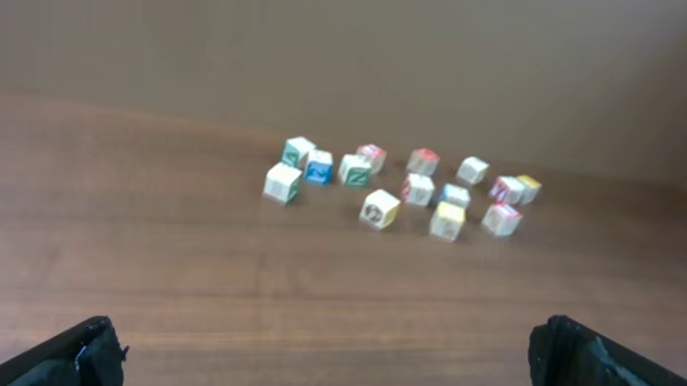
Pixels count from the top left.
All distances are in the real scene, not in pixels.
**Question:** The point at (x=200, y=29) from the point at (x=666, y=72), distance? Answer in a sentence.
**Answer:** A straight line from the point at (x=200, y=29) to the point at (x=666, y=72) would be 0.766 meters long.

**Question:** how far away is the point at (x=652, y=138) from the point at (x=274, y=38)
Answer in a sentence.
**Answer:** The vector from the point at (x=274, y=38) to the point at (x=652, y=138) has a length of 0.737 meters.

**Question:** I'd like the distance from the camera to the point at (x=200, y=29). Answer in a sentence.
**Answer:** The camera depth at the point at (x=200, y=29) is 0.552 meters.

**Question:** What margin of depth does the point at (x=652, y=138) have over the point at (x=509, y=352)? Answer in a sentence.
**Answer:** The depth gap between the point at (x=509, y=352) and the farther point at (x=652, y=138) is 0.443 meters.

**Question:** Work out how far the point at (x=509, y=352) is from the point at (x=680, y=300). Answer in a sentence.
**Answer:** The real-world distance between the point at (x=509, y=352) and the point at (x=680, y=300) is approximately 0.316 meters.

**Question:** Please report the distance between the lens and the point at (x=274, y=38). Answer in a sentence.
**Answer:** The distance from the camera to the point at (x=274, y=38) is 0.580 meters.

